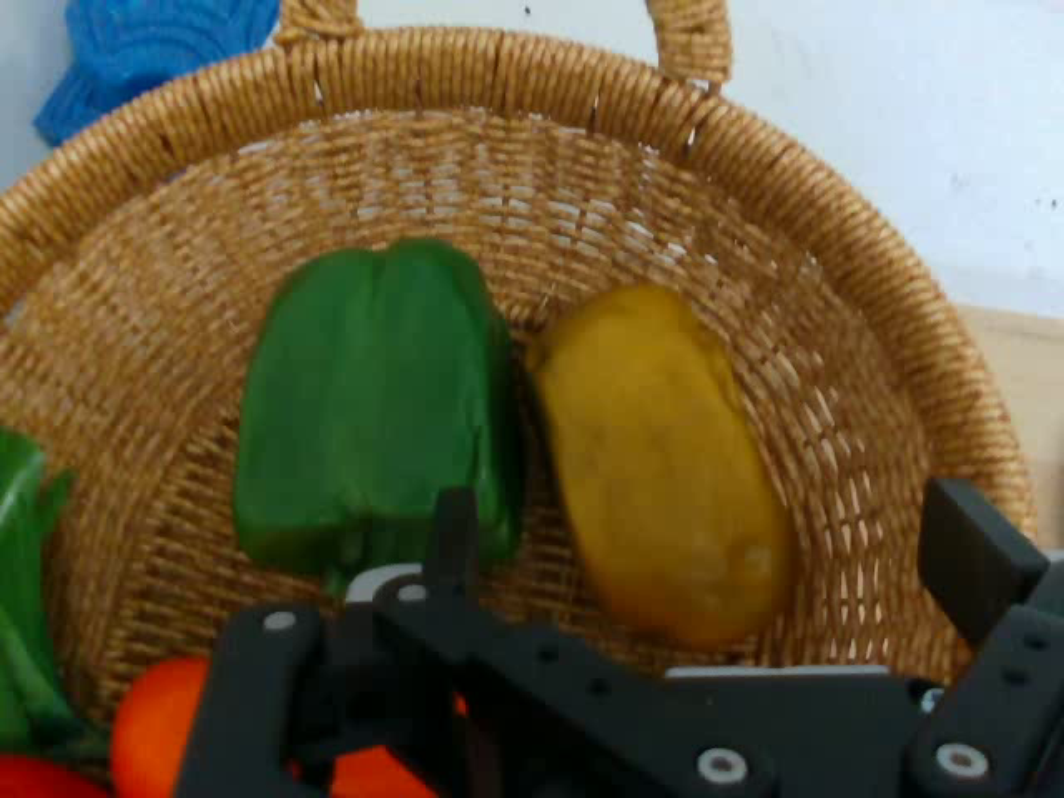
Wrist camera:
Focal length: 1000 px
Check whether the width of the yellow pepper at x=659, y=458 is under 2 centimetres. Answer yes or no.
No

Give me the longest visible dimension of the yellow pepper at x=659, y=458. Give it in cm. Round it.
Estimated 9 centimetres.

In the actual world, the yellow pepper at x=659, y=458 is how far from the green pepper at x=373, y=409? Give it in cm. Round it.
That's roughly 7 centimetres.

